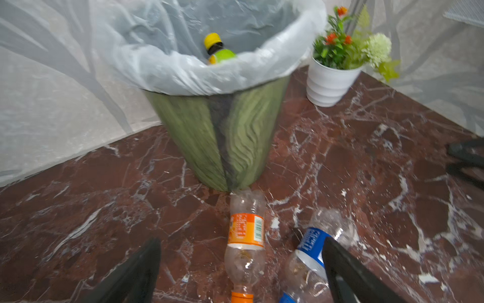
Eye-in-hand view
how far till the fingertips are even with the barcode seen at (258, 220)
Use centimeters. Answer: 13.4cm.
Is the blue label seen at (311, 243) beyond where the jaws end up after a 8cm advance along their pointing direction? Return a boolean. Answer: True
Estimate the sideways and vertical offset of the blue-labelled bottle seen at (306, 281) from the gripper's line of sight. Use centimeters. Answer: 8.8cm right; 15.7cm down.
After going 16cm forward, am I still short of the blue-labelled bottle seen at (306, 281)? Return a boolean. Answer: False
What's the lateral misalignment of the barcode seen at (258, 220) relative to the jaws, in centimeters? Answer: 2.9cm right.
Please report the left/right offset of the blue label seen at (311, 243) from the gripper. Use centimeters. Answer: 10.6cm right.
